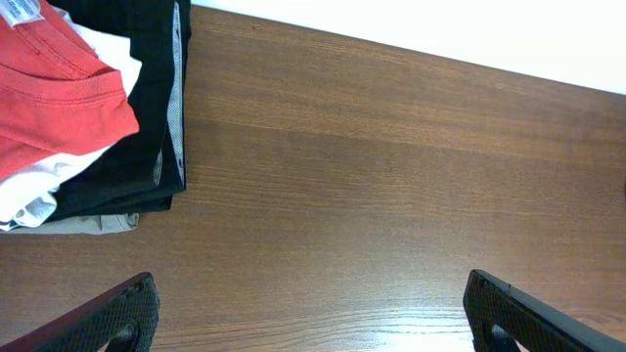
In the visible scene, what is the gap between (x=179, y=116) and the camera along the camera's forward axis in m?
0.351

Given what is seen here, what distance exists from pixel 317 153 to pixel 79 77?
266mm

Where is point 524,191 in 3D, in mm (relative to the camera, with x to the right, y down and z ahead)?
(350, 24, 524)

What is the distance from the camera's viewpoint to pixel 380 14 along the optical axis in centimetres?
41.1

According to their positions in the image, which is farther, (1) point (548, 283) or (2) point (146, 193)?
(1) point (548, 283)

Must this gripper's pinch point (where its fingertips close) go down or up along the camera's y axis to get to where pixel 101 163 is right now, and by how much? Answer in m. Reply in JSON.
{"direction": "up", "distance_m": 0.046}

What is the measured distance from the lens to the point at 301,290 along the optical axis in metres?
0.405

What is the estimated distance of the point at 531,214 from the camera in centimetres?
52.3

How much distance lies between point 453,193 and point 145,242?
1.401 ft

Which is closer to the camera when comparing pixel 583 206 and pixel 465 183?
pixel 465 183

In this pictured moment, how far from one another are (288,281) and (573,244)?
501 millimetres

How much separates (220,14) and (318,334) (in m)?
0.434

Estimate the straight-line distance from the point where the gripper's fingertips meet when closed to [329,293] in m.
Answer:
0.341

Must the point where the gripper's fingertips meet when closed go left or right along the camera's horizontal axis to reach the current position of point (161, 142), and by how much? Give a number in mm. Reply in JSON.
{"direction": "left", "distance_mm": 156}

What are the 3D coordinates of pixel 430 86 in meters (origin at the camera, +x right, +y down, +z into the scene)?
(0.182, -0.141, 0.493)

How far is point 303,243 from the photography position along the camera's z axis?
0.412m

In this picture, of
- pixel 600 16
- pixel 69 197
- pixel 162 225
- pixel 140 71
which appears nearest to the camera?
pixel 69 197

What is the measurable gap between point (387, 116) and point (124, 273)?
15.40 inches

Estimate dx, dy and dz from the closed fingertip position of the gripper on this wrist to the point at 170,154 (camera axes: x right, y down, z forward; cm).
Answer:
(-15.0, -5.7, 23.7)

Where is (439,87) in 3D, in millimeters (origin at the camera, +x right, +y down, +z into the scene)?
(197, -141, 498)

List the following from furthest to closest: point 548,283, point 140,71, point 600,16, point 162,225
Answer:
1. point 548,283
2. point 600,16
3. point 162,225
4. point 140,71

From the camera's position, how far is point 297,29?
17.34 inches

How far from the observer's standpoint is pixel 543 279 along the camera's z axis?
51.5 centimetres

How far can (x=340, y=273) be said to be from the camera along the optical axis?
0.421 meters

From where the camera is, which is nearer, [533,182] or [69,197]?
[69,197]

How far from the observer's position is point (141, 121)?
0.319 meters

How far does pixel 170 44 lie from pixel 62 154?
15.4 cm
